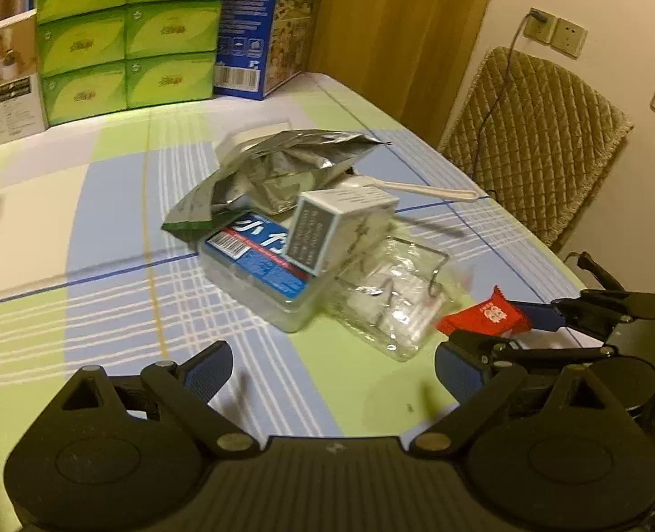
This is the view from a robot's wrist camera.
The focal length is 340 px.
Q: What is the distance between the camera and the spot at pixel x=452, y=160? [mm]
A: Roughly 863 mm.
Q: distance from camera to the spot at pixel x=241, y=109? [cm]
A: About 43.4 cm.
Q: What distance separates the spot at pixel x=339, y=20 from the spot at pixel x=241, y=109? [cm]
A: Approximately 34.0 cm.
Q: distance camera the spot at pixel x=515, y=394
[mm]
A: Somewhere near 75 mm.
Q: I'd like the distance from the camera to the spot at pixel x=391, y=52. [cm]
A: 67.3 cm or so.
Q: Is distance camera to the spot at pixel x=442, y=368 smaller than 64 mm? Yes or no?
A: No.
